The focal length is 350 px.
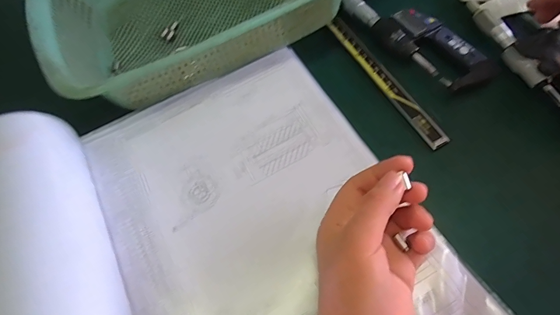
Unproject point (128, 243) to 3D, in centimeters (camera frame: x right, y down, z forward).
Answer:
(-11.7, 6.6, 26.9)

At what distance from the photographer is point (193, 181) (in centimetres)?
29.6

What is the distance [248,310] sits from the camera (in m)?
0.246

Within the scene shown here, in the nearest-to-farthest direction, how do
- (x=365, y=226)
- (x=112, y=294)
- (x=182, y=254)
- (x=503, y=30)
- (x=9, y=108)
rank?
(x=365, y=226) → (x=112, y=294) → (x=182, y=254) → (x=503, y=30) → (x=9, y=108)

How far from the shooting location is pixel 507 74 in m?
0.321

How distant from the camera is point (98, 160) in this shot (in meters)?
0.307

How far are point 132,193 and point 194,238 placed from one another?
2.72 inches

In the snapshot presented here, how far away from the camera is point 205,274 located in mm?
260

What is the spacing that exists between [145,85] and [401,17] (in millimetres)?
252

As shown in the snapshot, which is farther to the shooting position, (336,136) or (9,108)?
(9,108)

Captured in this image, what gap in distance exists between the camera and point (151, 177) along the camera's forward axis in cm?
30.0

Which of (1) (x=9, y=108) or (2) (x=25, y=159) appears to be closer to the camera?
(2) (x=25, y=159)

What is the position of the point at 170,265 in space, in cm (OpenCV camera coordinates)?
(-8.3, 8.1, 26.2)

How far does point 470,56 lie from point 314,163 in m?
0.180

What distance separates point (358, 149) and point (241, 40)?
14.0cm

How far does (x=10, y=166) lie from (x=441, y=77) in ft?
1.188

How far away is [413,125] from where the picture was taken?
31.0 cm

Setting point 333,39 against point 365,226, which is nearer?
point 365,226

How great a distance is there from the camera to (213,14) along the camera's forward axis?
0.388m

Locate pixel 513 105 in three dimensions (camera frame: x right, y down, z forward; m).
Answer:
(0.210, -0.046, 0.314)

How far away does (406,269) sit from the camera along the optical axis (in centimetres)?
23.0

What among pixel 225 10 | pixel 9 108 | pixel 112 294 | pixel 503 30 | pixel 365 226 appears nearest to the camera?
pixel 365 226

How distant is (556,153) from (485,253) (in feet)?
0.350
